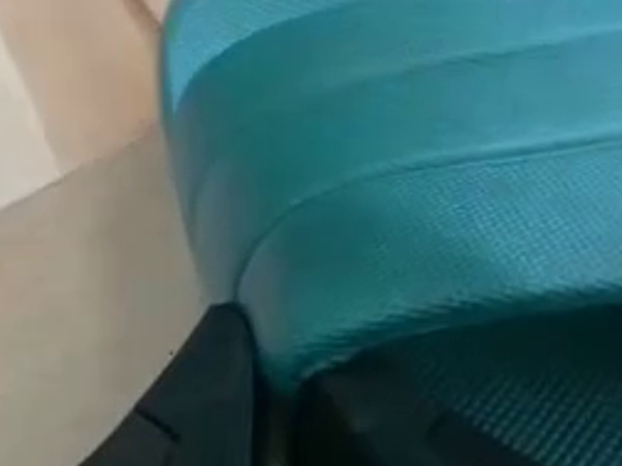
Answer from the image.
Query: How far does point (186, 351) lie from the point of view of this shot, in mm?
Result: 91 millimeters from the camera.
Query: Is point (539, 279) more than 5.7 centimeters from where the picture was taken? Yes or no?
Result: Yes
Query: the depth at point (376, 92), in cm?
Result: 12.2 centimeters.
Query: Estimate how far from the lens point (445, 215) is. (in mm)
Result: That's 102 millimeters.
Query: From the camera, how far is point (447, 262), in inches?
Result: The depth is 3.8 inches.
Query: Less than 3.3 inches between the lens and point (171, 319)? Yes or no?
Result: No
